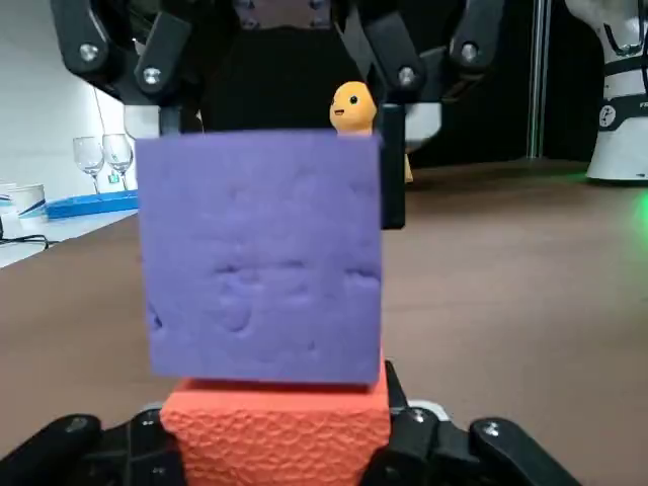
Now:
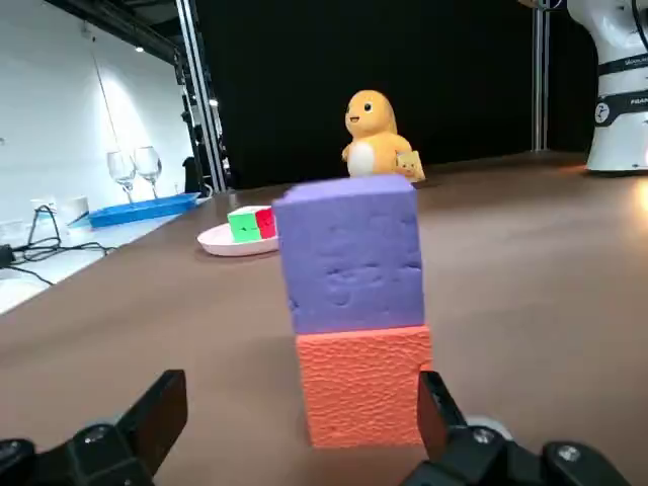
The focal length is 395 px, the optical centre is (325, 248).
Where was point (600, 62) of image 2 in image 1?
[607, 61]
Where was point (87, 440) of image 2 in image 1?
on the gripper
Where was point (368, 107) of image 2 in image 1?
[354, 100]
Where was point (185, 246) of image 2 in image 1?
[133, 242]
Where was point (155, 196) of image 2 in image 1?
[125, 188]
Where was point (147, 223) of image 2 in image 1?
[109, 216]
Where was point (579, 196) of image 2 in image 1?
[582, 206]
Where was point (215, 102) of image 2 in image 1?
hidden
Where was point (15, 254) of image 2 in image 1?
out of view
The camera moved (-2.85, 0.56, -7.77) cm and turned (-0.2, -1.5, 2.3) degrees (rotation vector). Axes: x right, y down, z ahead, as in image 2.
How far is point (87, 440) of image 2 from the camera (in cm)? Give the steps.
In image 1: it moves with the camera, so can't triangulate
Estimated depth: about 9.6 cm
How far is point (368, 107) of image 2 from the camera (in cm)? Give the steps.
In image 1: (354, 100)
Lens distortion: small
With the camera's turn undone = (354, 100) rotated by (0.2, 1.5, -2.3) degrees = (358, 97)
Parallax in x = 358 - 368 = -10 px
Pixels from centre = 358 - 325 = 33 px
Depth = (focal length * move right - pixels from centre * move ahead) / parallax = (395 * (-2.85) - 33 * (-7.77)) / (-10) = (-1125.75 - (-256.41)) / (-10) = -869.34 / (-10) = 86.9 cm
